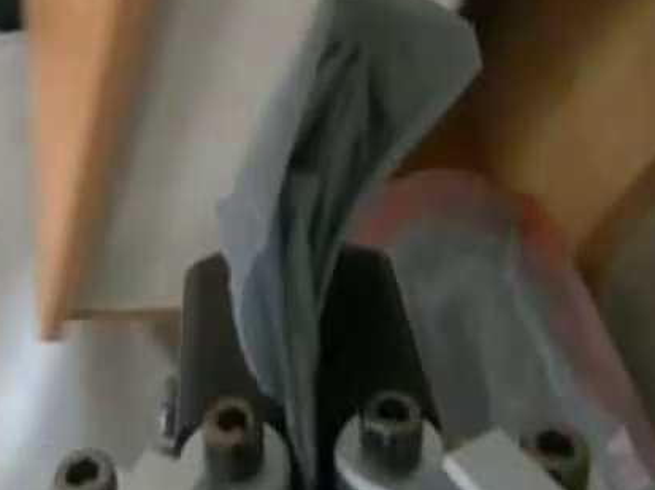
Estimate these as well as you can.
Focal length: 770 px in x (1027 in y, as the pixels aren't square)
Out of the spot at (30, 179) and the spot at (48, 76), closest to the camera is the spot at (48, 76).
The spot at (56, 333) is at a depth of 43.3 cm.
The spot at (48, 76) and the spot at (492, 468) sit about 39.3 cm from each other.
